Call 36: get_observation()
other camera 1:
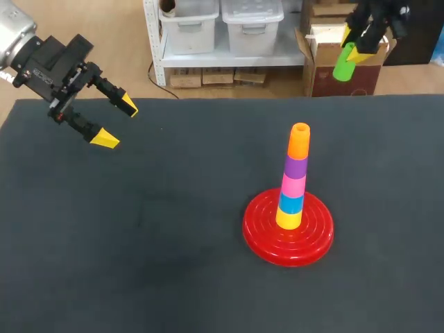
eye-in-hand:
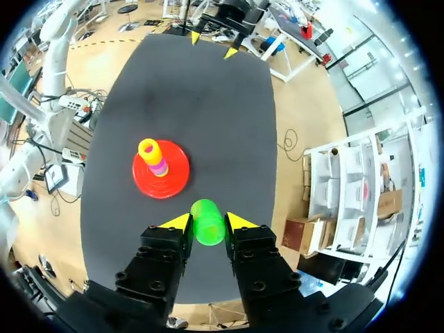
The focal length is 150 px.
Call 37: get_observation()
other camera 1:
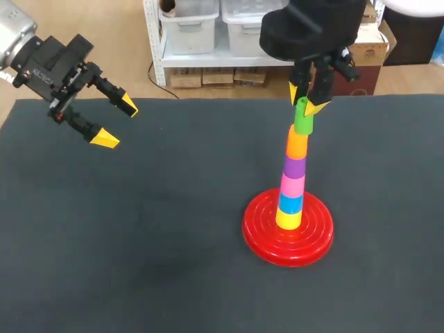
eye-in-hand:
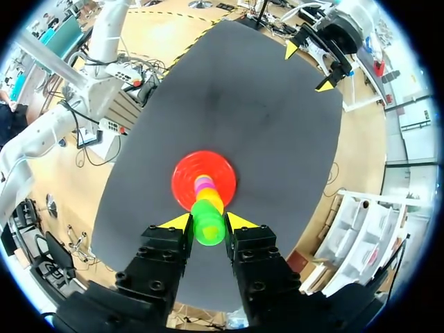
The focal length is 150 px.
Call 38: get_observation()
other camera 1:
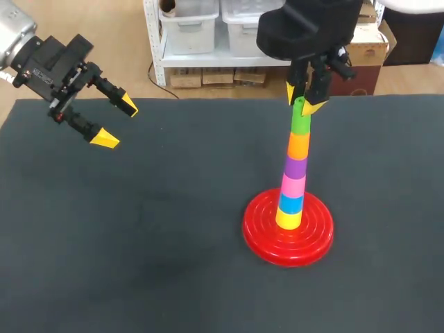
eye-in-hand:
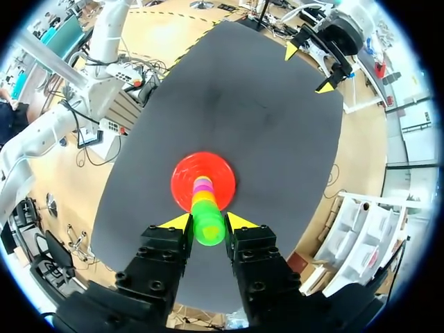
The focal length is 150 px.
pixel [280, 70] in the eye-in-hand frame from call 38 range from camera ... 16 inches
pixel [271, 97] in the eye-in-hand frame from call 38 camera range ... 16 inches
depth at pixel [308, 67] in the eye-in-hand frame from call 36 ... 75 inches
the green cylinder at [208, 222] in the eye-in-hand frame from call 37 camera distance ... 5 inches
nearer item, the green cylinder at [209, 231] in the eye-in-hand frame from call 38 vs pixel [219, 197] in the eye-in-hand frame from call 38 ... The green cylinder at [209, 231] in the eye-in-hand frame from call 38
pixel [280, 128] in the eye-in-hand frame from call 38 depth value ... 16 inches
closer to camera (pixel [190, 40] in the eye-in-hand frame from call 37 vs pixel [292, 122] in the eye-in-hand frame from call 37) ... Pixel [292, 122] in the eye-in-hand frame from call 37
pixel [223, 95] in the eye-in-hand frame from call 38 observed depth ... 16 inches
